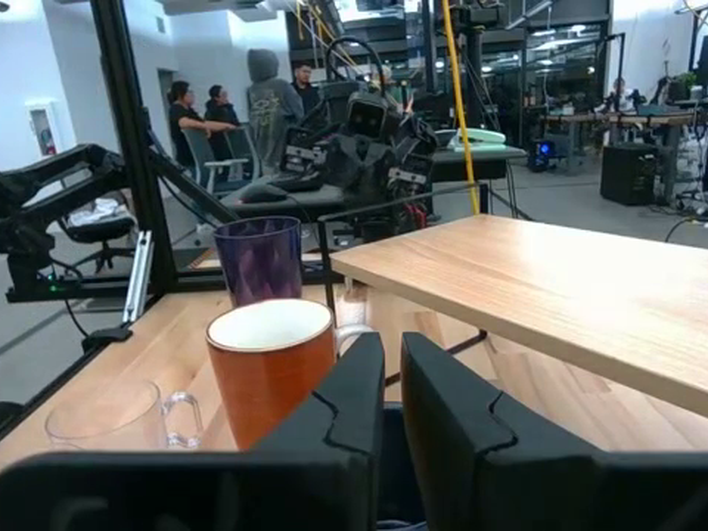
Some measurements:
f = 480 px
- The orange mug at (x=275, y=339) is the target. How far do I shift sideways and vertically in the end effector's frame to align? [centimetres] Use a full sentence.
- It's 6.6 cm left and 10.9 cm down in the gripper's frame.
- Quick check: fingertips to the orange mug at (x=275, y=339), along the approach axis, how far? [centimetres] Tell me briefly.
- Approx. 19.9 cm.
